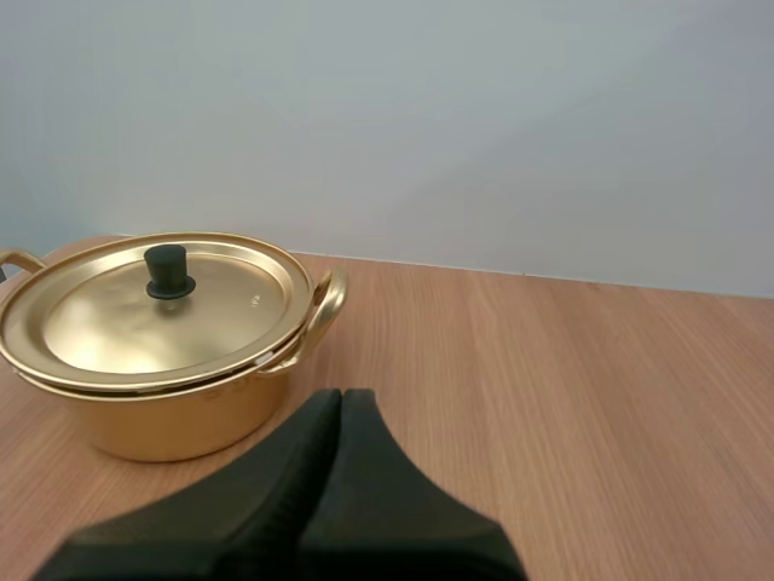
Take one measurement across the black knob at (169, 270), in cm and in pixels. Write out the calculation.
Real span: about 2.9 cm
Opposite edges: (168, 245), (172, 299)
Apparent span = sqrt((172 - 168)^2 + (299 - 245)^2) = 54 px
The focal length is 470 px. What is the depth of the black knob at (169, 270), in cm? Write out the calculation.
Distance = focal length * real span / apparent span = 470 * 2.9 / 54 = 25.2 cm
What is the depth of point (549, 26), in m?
0.382
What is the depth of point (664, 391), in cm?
35.2
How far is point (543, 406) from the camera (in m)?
0.328
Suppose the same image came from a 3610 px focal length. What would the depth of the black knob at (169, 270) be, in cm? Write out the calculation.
Distance = focal length * real span / apparent span = 3610 * 2.9 / 54 = 193.9 cm
